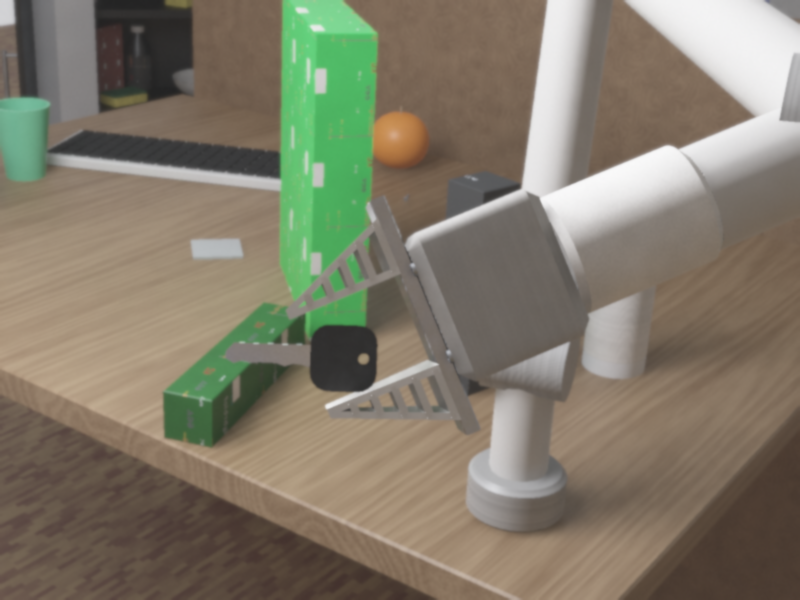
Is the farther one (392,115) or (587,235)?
(392,115)

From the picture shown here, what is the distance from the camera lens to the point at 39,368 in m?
1.074

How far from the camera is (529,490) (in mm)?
862

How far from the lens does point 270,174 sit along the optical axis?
1574mm

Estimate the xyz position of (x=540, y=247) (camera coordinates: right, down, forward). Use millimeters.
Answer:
(51, -19, 446)

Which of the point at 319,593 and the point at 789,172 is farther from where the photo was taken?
the point at 319,593

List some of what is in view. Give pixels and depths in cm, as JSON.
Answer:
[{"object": "keyboard", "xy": [169, 159], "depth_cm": 160.5}, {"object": "tile", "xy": [216, 249], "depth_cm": 135.2}]

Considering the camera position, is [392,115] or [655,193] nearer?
[655,193]

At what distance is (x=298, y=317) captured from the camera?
3.610 ft

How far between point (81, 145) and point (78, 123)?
17.6 centimetres

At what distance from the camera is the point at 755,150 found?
45.3cm

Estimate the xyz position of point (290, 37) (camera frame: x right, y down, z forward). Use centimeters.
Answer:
(-10.5, -25.2, 118.5)

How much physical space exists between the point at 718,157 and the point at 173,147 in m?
1.283

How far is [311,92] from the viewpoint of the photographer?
1080 mm

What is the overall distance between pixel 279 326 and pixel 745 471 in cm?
40.8

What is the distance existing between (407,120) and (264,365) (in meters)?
0.681

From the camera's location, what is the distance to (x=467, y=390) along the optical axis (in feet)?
3.483

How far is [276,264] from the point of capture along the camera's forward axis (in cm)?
132.8
